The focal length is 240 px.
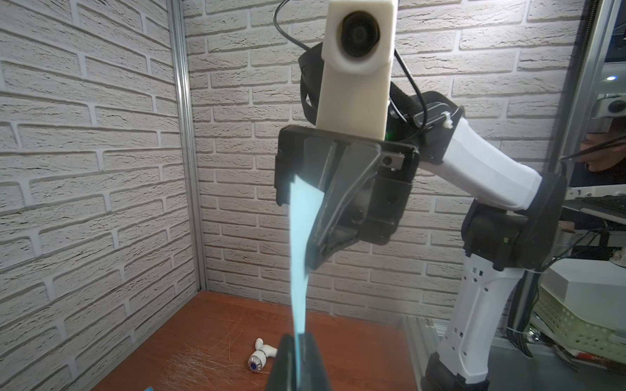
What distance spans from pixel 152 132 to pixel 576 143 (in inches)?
41.26

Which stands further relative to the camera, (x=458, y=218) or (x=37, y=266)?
(x=458, y=218)

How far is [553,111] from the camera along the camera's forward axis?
587 mm

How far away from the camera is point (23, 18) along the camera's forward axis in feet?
1.284

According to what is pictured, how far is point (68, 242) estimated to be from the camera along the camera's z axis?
0.461m

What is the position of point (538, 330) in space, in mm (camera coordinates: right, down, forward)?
(625, 353, 684)

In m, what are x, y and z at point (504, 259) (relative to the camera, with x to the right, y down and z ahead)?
(0.276, 0.088, 0.356)

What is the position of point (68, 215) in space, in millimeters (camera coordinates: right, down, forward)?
(-513, 39, 461)

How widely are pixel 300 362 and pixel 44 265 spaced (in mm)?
635

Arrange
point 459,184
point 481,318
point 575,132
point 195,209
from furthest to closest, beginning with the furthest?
1. point 195,209
2. point 575,132
3. point 481,318
4. point 459,184

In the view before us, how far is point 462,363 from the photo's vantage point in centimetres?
40.1

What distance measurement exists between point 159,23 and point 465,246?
91.0 cm

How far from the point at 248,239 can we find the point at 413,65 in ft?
2.226

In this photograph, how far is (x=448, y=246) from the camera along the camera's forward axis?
0.685 m

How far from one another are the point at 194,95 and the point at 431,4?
0.685 metres

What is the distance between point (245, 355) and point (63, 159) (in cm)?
57.7

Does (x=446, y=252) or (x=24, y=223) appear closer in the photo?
(x=24, y=223)

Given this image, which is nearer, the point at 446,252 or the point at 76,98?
the point at 76,98

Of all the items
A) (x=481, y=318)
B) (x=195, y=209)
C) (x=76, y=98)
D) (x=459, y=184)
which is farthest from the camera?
(x=195, y=209)

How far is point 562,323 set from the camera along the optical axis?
633mm

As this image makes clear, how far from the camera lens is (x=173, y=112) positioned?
0.721 m

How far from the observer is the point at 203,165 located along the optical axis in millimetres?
787

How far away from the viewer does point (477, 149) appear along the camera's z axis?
0.985ft
